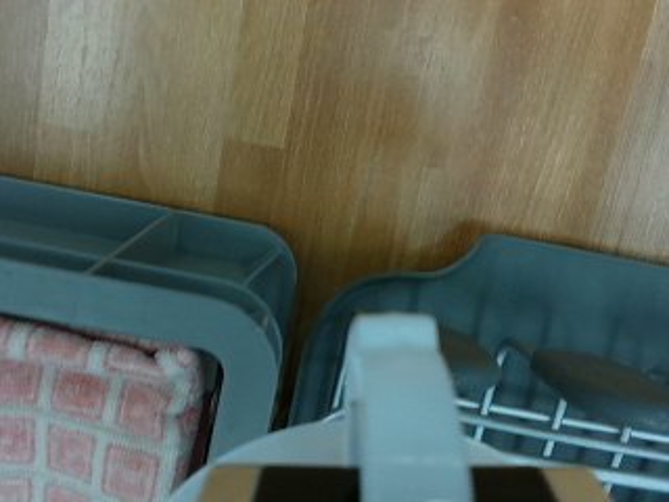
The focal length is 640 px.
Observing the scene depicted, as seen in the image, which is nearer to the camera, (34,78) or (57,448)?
(57,448)

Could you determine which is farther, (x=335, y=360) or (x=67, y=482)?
(x=335, y=360)

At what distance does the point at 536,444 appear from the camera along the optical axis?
0.296 meters

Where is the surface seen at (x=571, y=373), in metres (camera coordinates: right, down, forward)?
(0.068, 0.037, 0.192)

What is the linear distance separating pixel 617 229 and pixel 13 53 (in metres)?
0.282

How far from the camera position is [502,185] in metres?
0.295

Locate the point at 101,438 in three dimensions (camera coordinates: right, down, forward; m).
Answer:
(-0.079, 0.061, 0.209)

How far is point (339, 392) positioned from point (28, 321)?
0.139m

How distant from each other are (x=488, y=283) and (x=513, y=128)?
0.071 meters

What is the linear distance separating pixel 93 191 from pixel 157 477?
5.56 inches

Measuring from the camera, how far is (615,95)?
287mm

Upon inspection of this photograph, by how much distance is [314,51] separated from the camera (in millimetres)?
280

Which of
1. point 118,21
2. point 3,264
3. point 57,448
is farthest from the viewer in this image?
point 118,21

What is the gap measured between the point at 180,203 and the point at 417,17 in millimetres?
134

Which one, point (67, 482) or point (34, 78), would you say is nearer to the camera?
point (67, 482)

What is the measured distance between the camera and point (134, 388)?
207mm

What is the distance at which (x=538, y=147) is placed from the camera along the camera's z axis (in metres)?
0.292

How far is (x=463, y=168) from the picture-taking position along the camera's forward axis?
29.3 cm

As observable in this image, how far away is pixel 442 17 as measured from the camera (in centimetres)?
27.7

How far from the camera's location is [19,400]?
21.0 centimetres

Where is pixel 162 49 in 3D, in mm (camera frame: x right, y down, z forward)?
(-79, -87, 278)

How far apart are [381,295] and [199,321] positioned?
11.4cm

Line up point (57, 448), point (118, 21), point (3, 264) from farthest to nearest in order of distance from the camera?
point (118, 21)
point (57, 448)
point (3, 264)
